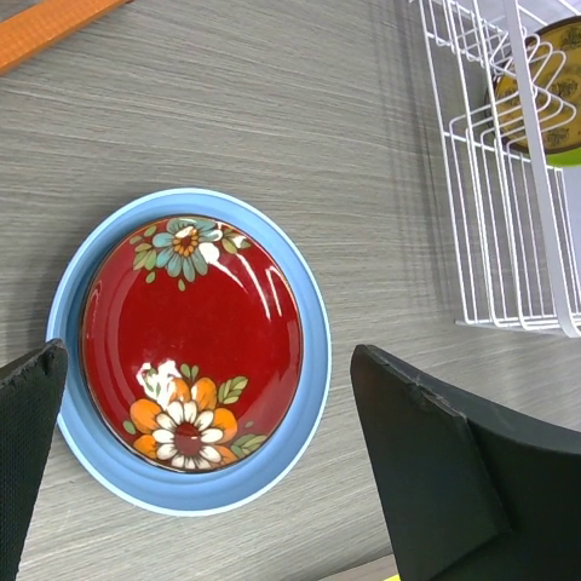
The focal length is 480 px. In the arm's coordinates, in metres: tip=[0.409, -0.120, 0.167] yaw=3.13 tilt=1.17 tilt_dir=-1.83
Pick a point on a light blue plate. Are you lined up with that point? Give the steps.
Light blue plate: at (156, 489)
Spot straight below the gripper: (92, 372)
Error right in the picture ~ 0.042 m
Error up in the picture ~ -0.064 m
Picture right, in the arm's axes = (cos(yaw), sin(yaw)) = (cos(3.13), sin(3.13)) = (-1.000, 0.012)
Picture up, in the arm's axes = (-sin(yaw), cos(yaw)) = (-0.012, -1.000)
Move = error right * picture right + error up * picture up = 0.042 * (-1.000, 0.012) + (-0.064) * (-0.012, -1.000) = (-0.041, 0.065) m
Goal = tip + move = (0.409, -0.120) + (-0.041, 0.065) = (0.368, -0.055) m
Distance to move = sqrt((-0.041)**2 + 0.065**2) = 0.077 m
Lined up (within 0.02 m)? 0.077 >= 0.02, so no
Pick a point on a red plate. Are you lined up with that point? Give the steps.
Red plate: at (191, 347)
Spot straight below the gripper: (92, 372)
Error right in the picture ~ 0.064 m
Error up in the picture ~ 0.018 m
Picture right, in the arm's axes = (cos(yaw), sin(yaw)) = (cos(3.13), sin(3.13)) = (-1.000, 0.012)
Picture up, in the arm's axes = (-sin(yaw), cos(yaw)) = (-0.012, -1.000)
Move = error right * picture right + error up * picture up = 0.064 * (-1.000, 0.012) + 0.018 * (-0.012, -1.000) = (-0.064, -0.017) m
Goal = tip + move = (0.409, -0.120) + (-0.064, -0.017) = (0.345, -0.137) m
Distance to move = sqrt((-0.064)**2 + (-0.017)**2) = 0.066 m
Lined up (within 0.02 m)? 0.066 >= 0.02, so no
